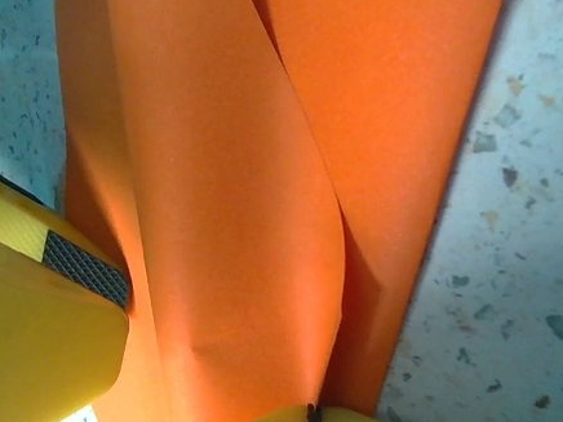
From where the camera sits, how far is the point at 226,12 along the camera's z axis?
8.4cm

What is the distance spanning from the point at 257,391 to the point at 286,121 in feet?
0.17

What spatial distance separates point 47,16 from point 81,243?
0.06 metres

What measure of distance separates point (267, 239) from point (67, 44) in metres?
0.07

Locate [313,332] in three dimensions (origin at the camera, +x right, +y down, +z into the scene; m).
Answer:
(0.005, 0.021, 0.085)

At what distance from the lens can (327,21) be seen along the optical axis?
0.08 m

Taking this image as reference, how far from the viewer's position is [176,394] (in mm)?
104

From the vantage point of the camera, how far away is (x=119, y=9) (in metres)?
0.10

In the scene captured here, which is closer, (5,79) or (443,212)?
(443,212)

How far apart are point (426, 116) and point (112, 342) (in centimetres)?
6.4

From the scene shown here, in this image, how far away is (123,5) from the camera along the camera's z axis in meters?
0.10

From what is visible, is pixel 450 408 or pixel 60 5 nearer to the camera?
pixel 450 408

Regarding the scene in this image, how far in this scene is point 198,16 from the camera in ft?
0.28

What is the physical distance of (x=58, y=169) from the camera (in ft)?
0.44

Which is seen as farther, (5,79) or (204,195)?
(5,79)

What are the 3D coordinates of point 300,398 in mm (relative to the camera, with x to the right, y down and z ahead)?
(3, 34, 89)

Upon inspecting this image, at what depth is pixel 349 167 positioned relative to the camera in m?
0.08

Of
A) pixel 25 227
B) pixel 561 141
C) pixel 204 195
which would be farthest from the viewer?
pixel 25 227

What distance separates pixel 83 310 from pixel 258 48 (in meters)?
0.05

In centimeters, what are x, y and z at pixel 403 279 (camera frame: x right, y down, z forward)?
(1.9, 1.1, 7.6)

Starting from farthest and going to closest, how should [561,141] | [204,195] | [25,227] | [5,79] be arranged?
[5,79] → [25,227] → [204,195] → [561,141]

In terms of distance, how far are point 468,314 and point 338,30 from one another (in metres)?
0.05

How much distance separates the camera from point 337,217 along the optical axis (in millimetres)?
80
